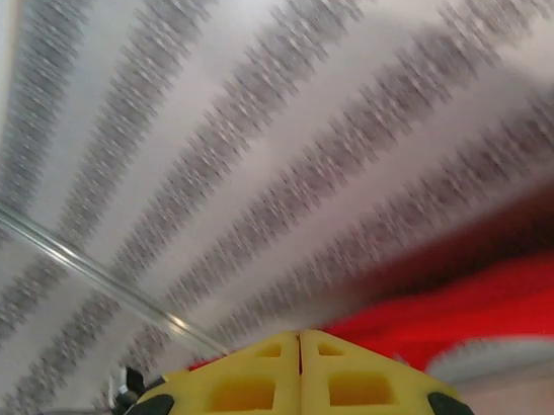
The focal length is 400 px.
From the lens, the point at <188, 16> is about 18.6 in away.
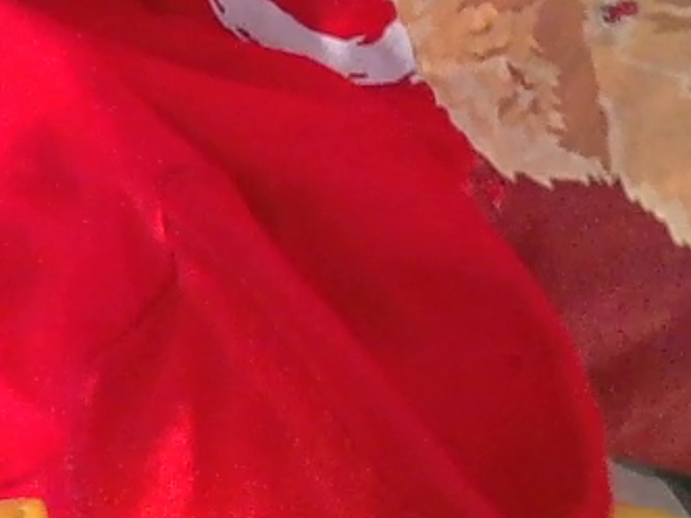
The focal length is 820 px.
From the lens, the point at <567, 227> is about 4.1 in away.
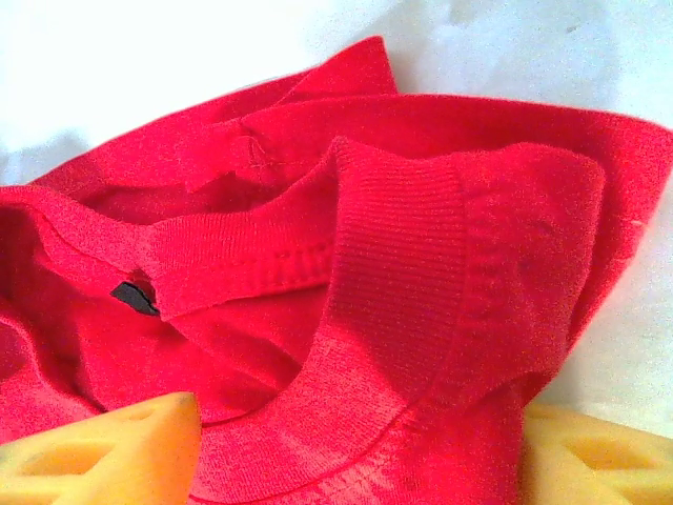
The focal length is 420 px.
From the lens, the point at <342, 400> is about 3.0 in away.
